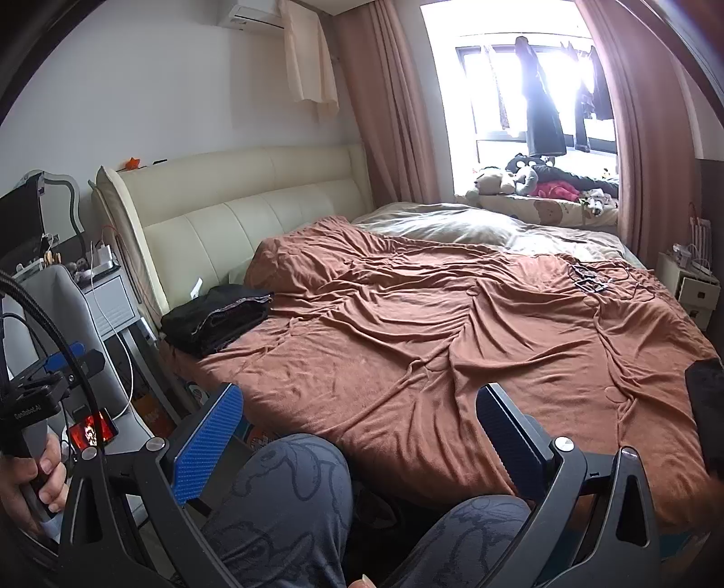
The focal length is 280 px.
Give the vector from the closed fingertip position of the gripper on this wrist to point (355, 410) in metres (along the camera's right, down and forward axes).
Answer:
(-0.006, 0.119, 0.300)

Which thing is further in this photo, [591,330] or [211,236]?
[211,236]

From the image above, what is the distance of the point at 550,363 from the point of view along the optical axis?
410 millimetres

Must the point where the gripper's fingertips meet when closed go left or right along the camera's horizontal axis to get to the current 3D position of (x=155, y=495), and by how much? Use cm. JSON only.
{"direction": "left", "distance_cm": 5.8}

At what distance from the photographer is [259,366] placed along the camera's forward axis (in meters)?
0.568

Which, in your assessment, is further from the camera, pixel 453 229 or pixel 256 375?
pixel 453 229

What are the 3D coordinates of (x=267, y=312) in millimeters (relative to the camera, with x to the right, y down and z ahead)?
(-267, 6, 802)

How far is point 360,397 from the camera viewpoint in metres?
0.452

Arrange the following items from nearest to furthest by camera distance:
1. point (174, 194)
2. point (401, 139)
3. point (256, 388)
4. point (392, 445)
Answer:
point (392, 445) → point (256, 388) → point (174, 194) → point (401, 139)

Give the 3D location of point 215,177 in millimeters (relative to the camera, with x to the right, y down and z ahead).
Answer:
(-719, -666, 1187)

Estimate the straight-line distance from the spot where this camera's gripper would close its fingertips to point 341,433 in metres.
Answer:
0.301

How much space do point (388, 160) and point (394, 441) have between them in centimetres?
188.7

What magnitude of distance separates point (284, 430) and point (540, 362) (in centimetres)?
46.2

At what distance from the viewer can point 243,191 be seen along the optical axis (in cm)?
135.8

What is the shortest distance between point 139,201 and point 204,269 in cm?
46.5

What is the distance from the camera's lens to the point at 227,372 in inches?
22.08

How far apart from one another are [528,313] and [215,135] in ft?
5.076

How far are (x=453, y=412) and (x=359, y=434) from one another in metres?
0.138

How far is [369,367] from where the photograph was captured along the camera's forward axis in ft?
1.703

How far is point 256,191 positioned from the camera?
1.426 meters

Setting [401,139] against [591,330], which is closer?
[591,330]

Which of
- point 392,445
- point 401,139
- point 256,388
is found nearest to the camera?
point 392,445

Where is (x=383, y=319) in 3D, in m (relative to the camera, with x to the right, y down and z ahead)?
(0.055, 0.020, 0.660)

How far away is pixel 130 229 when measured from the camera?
79.4 centimetres

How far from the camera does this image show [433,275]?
795 millimetres

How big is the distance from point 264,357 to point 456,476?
0.458 metres

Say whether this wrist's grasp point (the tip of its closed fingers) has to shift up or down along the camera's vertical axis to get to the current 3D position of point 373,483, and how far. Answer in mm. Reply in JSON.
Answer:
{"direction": "down", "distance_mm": 225}
